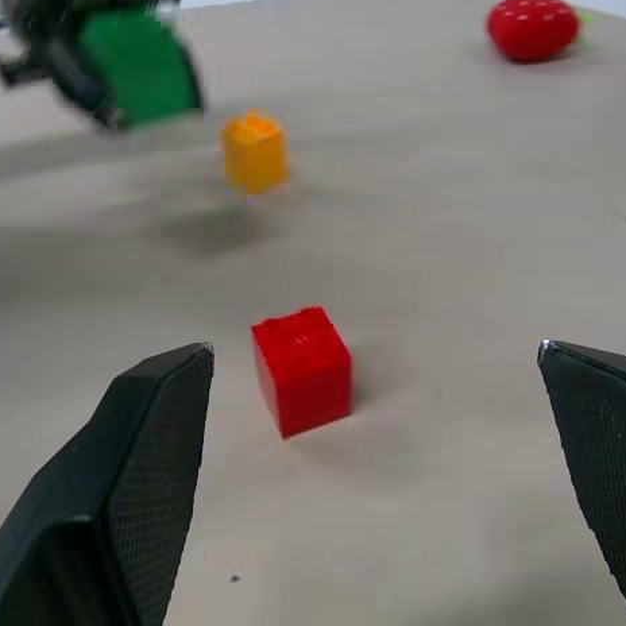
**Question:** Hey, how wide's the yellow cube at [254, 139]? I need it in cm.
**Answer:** About 4.0 cm.

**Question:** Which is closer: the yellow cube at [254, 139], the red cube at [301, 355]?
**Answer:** The red cube.

